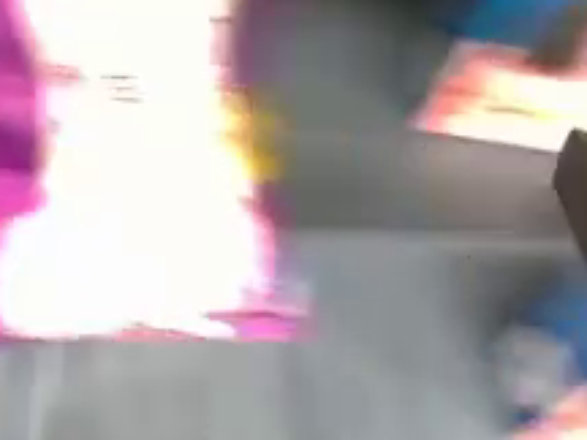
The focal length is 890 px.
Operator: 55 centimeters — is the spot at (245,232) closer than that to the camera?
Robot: Yes.
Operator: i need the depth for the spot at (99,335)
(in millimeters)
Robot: 378
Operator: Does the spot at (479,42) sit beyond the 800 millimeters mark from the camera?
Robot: No.
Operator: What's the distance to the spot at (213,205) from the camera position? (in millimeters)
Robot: 327
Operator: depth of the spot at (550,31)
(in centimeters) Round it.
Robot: 47
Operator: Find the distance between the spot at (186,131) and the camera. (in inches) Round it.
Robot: 12
